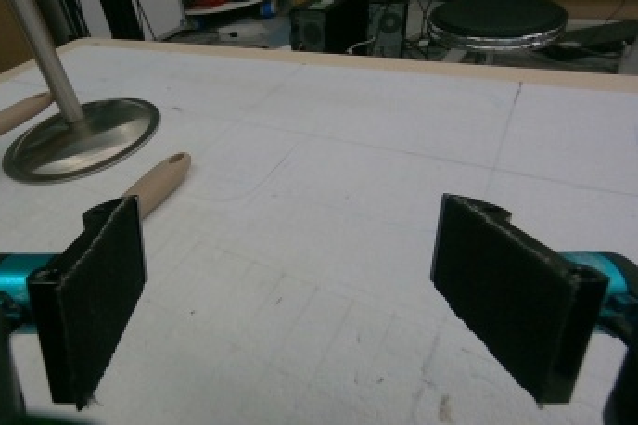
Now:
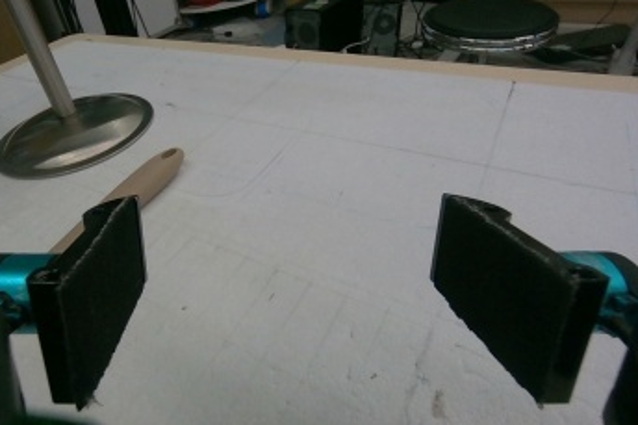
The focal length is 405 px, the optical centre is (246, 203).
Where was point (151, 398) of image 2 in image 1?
[161, 401]
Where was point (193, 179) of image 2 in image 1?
[200, 183]
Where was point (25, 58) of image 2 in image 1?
[32, 62]
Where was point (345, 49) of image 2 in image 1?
[351, 49]
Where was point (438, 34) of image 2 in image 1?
[444, 32]
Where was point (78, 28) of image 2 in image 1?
[85, 31]
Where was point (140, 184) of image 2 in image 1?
[147, 189]
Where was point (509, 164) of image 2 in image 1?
[515, 166]
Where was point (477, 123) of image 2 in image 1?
[483, 125]
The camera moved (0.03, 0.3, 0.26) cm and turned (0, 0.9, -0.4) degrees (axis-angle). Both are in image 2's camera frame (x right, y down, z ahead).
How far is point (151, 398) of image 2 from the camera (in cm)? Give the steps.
In image 1: (161, 401)
Lens distortion: small
Without the rotation = (161, 401) rotated by (0, -0.9, 0.4) degrees = (153, 401)
Disparity in y = 401 - 398 = 3 px, too small to triangulate
Estimated depth ~ 17.2 cm
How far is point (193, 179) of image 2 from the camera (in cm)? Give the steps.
In image 1: (200, 183)
Lens distortion: small
Without the rotation = (200, 183) rotated by (0, -0.9, 0.4) degrees = (194, 183)
Disparity in y = 183 - 179 = 4 px, too small to triangulate
Estimated depth ~ 29.1 cm
